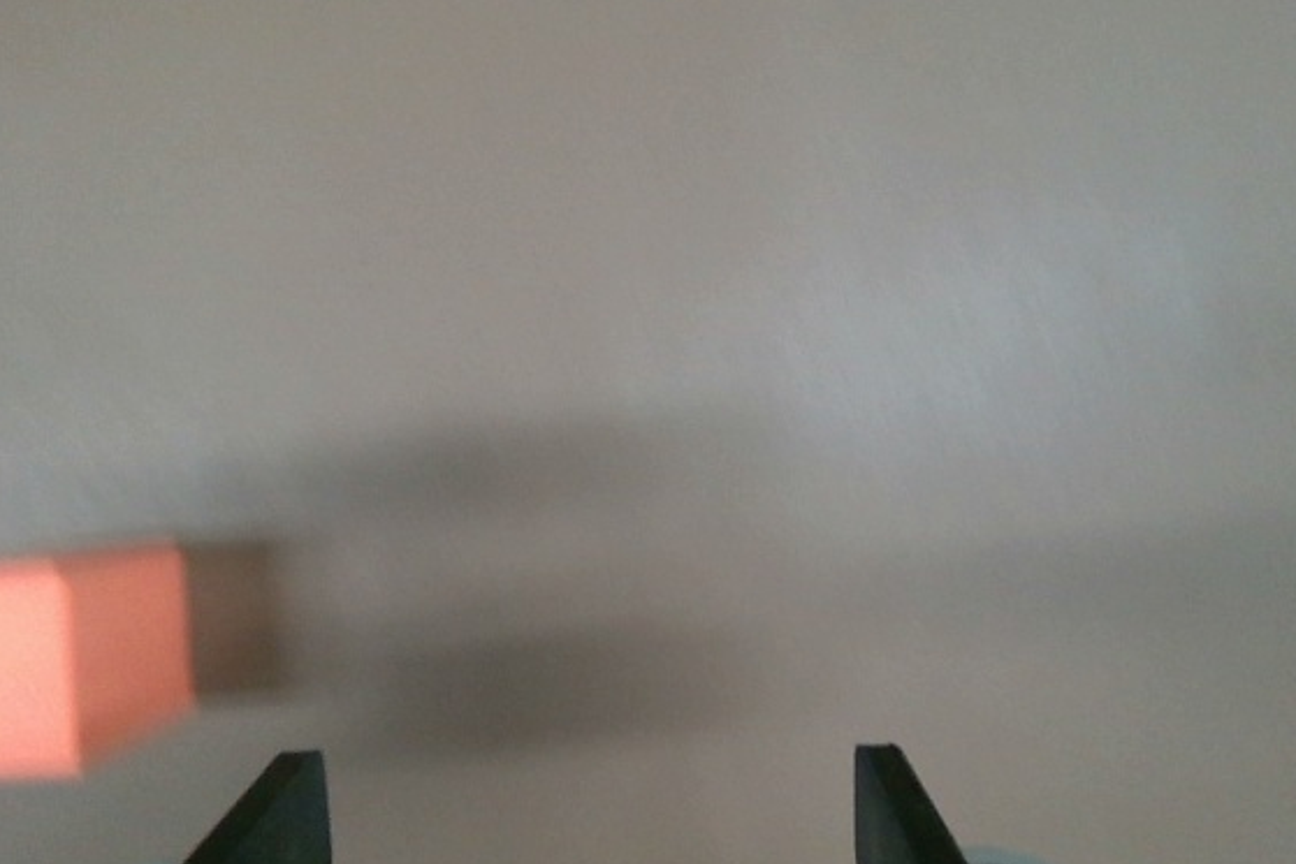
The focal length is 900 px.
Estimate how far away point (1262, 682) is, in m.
0.305
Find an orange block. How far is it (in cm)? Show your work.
Pixel: (40, 661)
Edge pixels: (35, 561), (53, 773)
Size in the image = sqrt((53 - 35)^2 + (773 - 561)^2) = 213 px
Physical size: about 6.3 cm
Depth = focal length * physical size / size in the image = 900 * 6.3 / 213 = 26.6 cm
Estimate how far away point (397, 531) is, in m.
0.319
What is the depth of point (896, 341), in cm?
30.9
